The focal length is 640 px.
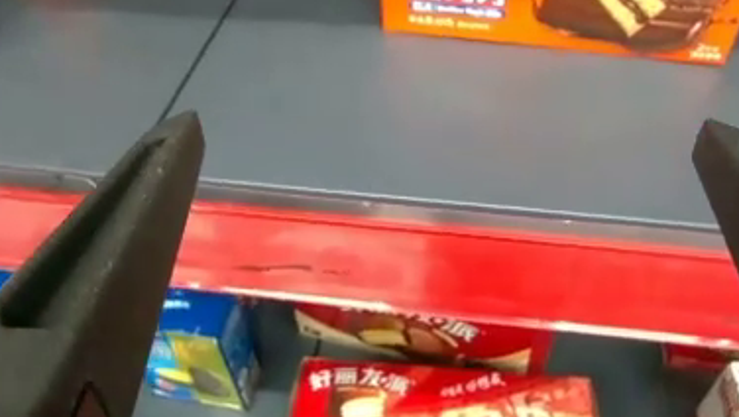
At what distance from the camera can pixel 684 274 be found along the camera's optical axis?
0.771ft

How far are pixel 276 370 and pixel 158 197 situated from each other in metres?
0.549

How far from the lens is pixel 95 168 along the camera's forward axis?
28.4cm

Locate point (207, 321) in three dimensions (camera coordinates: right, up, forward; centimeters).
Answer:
(-12.7, -8.9, 53.2)

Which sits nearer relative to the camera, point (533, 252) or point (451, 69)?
point (533, 252)

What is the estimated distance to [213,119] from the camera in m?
0.299

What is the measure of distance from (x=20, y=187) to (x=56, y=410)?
24.5cm

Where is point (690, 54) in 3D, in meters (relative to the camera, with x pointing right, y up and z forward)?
(0.156, 0.074, 0.296)

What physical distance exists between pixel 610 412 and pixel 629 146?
1.322 ft

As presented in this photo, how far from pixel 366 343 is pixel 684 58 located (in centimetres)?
40.2

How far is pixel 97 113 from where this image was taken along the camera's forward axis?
1.014 feet

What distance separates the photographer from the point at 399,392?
50.4 centimetres

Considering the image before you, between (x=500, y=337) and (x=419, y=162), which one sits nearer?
(x=419, y=162)

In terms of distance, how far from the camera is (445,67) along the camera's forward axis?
312mm

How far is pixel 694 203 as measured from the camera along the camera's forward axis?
0.804ft

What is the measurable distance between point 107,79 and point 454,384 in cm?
33.3

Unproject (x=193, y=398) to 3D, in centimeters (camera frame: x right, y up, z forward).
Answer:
(-15.7, -17.1, 61.2)

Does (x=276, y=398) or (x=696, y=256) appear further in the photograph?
(x=276, y=398)

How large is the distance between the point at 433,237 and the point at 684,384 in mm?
469

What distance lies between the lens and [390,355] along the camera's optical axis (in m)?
0.614

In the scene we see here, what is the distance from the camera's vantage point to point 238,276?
0.900ft

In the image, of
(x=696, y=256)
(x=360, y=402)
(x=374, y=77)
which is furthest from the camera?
(x=360, y=402)

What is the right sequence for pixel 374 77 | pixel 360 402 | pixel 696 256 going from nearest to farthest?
pixel 696 256 < pixel 374 77 < pixel 360 402
